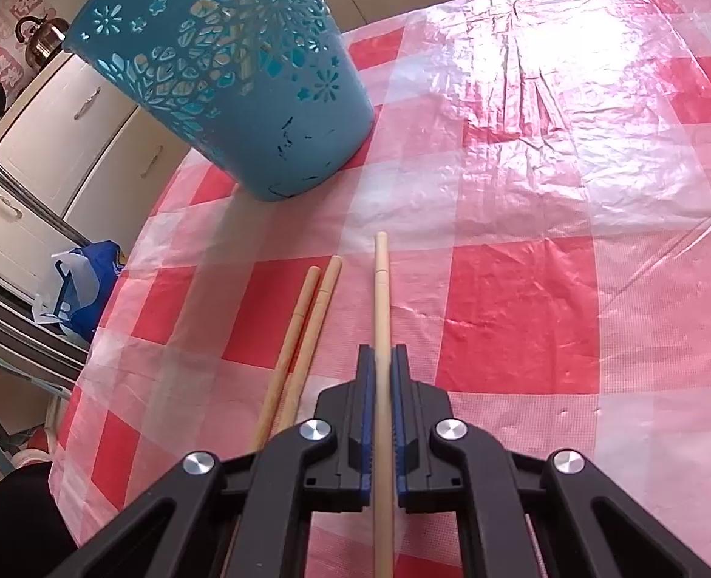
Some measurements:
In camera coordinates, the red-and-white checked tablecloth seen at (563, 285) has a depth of 112 mm.
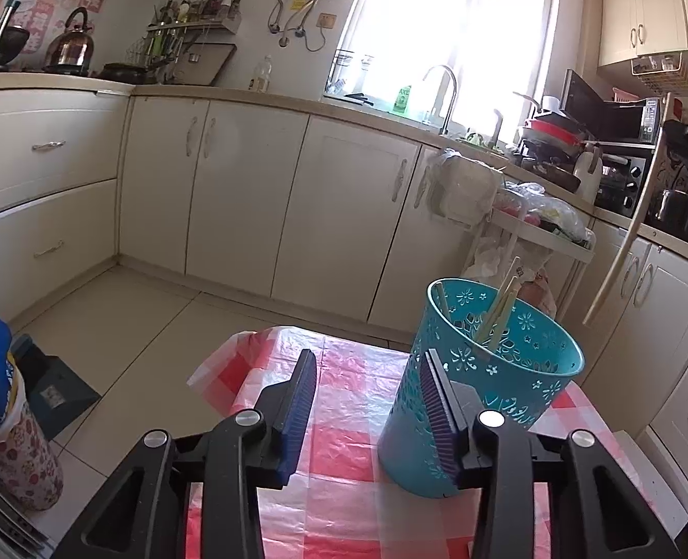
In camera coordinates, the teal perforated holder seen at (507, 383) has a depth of 154 mm.
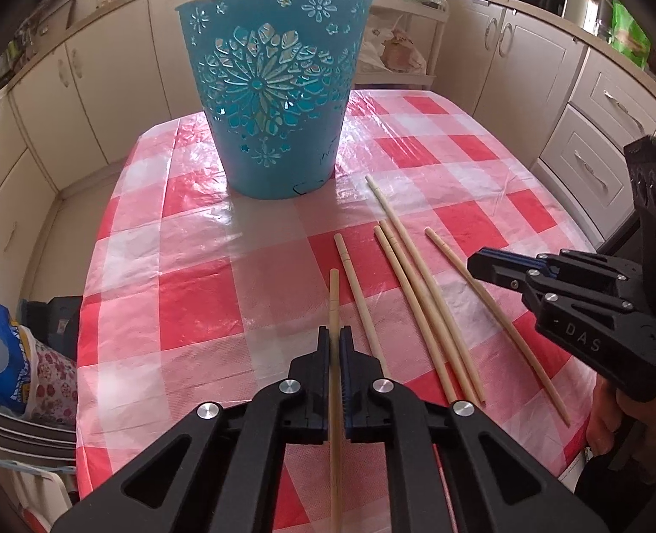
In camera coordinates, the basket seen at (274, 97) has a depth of 125 mm.
